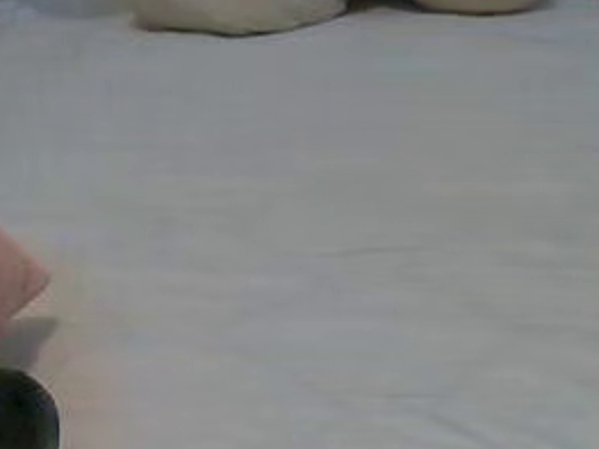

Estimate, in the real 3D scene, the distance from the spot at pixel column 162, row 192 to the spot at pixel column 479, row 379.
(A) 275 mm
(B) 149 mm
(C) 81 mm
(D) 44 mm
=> A
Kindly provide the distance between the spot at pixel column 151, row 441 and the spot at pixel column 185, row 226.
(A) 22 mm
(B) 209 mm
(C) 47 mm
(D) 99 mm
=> B
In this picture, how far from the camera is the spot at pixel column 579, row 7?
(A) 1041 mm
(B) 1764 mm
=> A
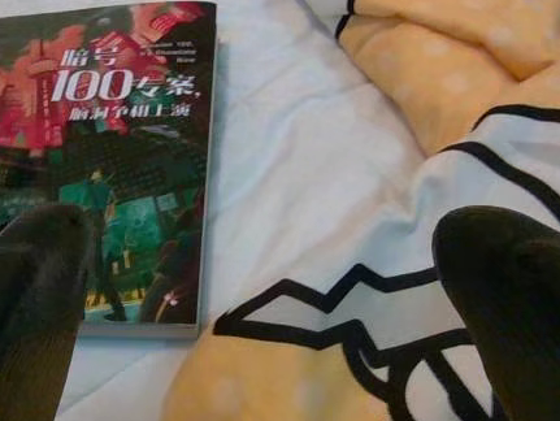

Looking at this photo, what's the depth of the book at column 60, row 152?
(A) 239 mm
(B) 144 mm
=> A
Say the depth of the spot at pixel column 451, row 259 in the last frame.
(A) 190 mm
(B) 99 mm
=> B
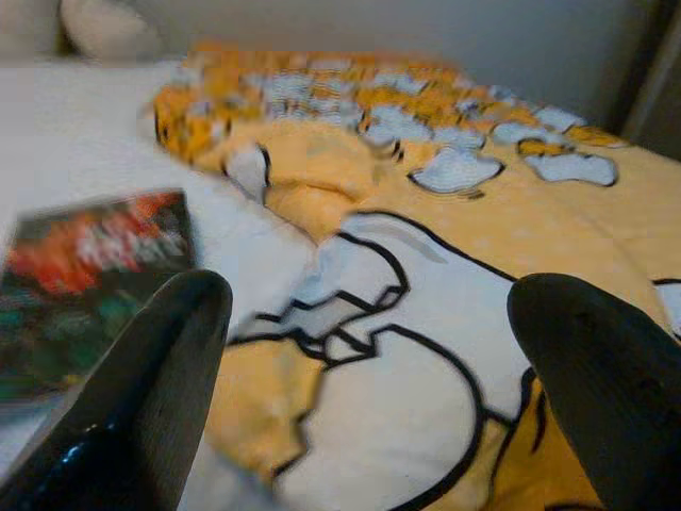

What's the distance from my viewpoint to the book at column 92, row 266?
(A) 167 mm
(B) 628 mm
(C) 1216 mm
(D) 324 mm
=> D
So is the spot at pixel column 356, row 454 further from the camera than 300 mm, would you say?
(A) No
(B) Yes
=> A
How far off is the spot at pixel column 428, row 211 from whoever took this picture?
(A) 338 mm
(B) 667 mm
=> A
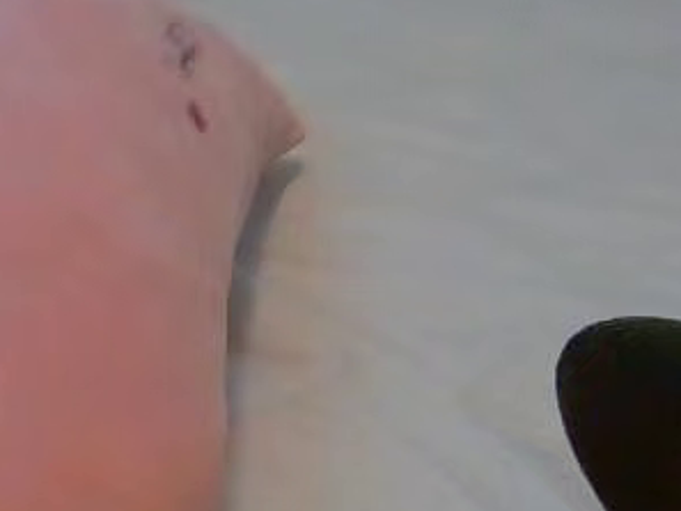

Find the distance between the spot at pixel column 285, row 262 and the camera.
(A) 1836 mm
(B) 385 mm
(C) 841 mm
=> B
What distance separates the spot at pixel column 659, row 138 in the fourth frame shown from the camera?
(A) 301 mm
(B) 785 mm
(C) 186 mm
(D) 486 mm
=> D
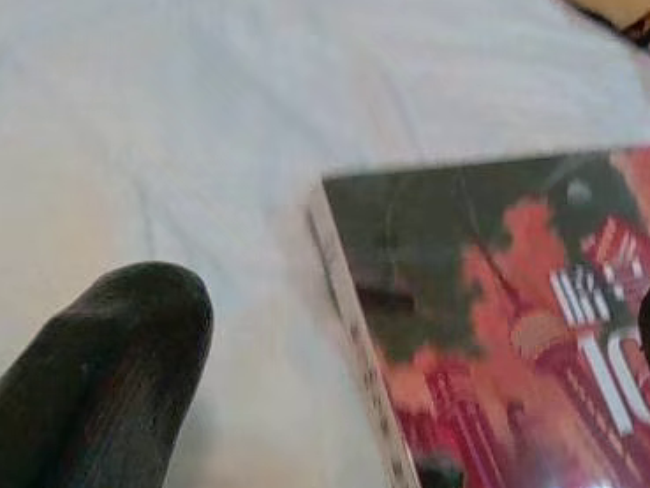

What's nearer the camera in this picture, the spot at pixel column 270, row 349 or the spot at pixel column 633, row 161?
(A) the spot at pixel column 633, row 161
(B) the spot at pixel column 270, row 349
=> B
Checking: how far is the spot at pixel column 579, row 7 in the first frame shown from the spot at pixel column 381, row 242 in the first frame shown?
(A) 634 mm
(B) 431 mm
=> A
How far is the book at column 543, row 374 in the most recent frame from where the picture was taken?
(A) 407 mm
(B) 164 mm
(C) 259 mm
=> B
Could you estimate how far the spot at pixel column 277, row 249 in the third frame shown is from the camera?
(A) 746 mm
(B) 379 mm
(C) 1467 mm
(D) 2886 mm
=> B
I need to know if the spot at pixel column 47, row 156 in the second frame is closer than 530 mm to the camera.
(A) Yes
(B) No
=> A
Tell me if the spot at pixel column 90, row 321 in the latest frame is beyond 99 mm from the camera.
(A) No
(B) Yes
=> A
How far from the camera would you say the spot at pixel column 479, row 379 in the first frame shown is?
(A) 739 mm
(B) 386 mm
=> B
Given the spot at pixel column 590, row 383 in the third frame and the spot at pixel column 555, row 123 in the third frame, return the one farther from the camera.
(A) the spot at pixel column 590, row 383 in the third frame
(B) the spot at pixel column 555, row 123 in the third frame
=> B
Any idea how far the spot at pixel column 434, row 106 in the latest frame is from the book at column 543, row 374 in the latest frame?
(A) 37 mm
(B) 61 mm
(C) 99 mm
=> C
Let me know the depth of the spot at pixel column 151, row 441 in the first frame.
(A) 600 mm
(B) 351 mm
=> B
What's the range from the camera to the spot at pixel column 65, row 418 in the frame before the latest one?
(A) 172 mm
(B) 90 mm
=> A
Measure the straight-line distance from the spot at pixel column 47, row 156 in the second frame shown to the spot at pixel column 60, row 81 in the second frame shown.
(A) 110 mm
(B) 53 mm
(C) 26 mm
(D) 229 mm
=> B
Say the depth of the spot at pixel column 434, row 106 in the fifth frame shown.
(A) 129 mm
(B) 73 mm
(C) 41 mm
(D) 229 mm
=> D
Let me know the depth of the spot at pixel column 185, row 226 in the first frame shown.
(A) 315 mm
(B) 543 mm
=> B
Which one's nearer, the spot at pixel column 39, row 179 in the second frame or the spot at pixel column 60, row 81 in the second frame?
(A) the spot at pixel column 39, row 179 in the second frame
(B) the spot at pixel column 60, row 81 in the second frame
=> A
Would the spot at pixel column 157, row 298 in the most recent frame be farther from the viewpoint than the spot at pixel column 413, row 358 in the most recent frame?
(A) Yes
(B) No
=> B
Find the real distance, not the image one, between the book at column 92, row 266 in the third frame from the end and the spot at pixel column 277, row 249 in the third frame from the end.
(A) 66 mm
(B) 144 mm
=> B
